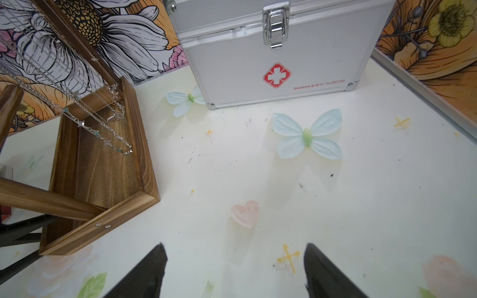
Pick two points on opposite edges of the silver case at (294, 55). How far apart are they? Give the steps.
True span ~ 25.2 cm
Edges: (185, 55), (370, 55)
Span in the image = 370 - 185 = 185 px
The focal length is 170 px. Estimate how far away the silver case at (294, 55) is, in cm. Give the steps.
Depth = focal length * true span / span in the image = 170 * 25.2 / 185 = 23.2 cm
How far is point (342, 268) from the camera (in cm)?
17.4
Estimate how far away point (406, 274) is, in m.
0.162
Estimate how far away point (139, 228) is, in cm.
24.0
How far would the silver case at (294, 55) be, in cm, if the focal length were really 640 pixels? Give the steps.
Depth = focal length * true span / span in the image = 640 * 25.2 / 185 = 87.2 cm
